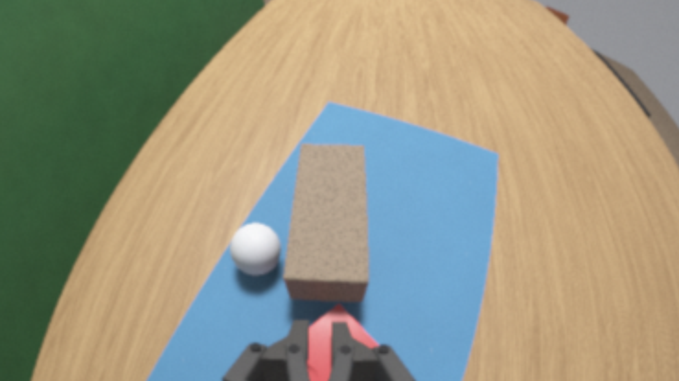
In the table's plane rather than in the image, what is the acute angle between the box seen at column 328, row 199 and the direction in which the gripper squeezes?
87 degrees
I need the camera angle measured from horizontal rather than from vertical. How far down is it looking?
51 degrees
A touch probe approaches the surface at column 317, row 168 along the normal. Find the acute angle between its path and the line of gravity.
0 degrees
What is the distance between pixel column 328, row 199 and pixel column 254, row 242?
2.5 inches
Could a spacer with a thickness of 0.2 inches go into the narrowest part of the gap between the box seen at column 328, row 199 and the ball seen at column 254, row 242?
yes
